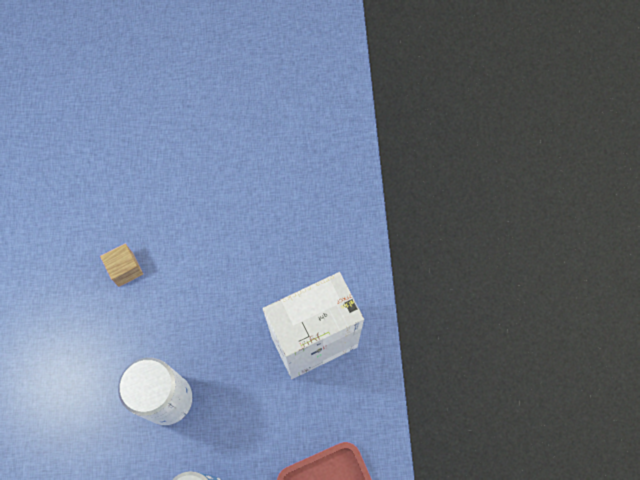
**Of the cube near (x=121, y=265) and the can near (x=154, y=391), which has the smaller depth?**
the can

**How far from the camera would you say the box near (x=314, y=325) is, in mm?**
798 millimetres

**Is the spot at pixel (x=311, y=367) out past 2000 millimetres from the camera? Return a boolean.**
false

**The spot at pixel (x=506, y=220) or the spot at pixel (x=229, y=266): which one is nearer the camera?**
the spot at pixel (x=229, y=266)

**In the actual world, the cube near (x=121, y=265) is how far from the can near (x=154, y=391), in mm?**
211 millimetres

